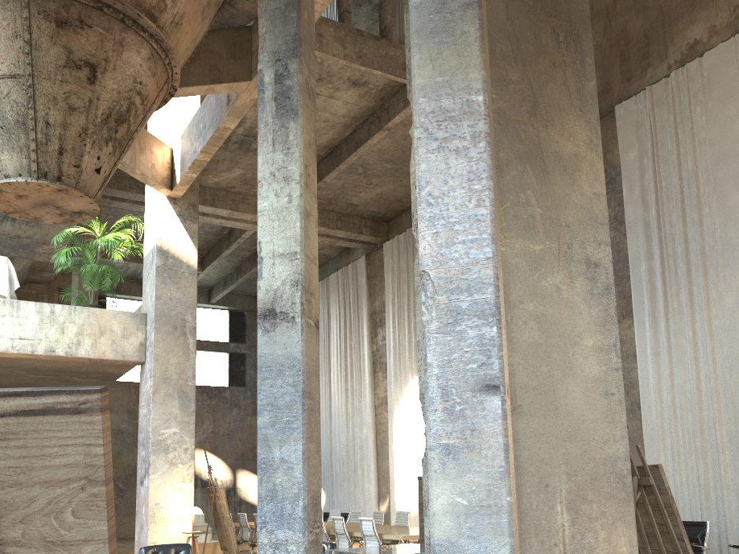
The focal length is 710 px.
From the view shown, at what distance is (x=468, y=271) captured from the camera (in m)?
2.94

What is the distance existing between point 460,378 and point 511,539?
0.66 meters

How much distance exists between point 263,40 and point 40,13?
152 centimetres

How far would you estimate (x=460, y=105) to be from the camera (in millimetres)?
3164

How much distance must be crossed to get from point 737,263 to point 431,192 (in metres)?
10.1

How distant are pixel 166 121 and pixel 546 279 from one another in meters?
8.08

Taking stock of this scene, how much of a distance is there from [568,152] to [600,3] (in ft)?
40.4

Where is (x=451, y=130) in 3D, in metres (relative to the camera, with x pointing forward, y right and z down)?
(3.14, 0.35, -0.62)

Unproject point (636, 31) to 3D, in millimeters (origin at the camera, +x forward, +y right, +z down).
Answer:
(14383, 5165, -4710)

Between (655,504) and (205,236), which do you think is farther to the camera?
(205,236)

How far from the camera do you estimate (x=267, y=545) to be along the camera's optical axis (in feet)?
13.6

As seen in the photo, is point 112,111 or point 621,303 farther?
point 621,303

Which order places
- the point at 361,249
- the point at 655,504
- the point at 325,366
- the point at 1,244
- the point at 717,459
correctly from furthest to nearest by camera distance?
the point at 325,366, the point at 361,249, the point at 1,244, the point at 717,459, the point at 655,504

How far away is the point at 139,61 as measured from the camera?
222 inches

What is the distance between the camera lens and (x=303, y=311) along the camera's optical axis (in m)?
4.53

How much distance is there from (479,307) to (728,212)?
10494 mm

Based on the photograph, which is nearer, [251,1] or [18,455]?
[18,455]

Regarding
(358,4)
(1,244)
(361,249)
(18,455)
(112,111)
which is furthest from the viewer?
(361,249)

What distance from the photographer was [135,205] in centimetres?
1859

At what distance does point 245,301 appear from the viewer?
28.6 meters

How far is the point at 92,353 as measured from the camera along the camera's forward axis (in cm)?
967

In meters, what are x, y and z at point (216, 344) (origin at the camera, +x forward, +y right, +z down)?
(27.78, -6.01, 2.65)

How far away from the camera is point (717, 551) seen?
36.0 feet
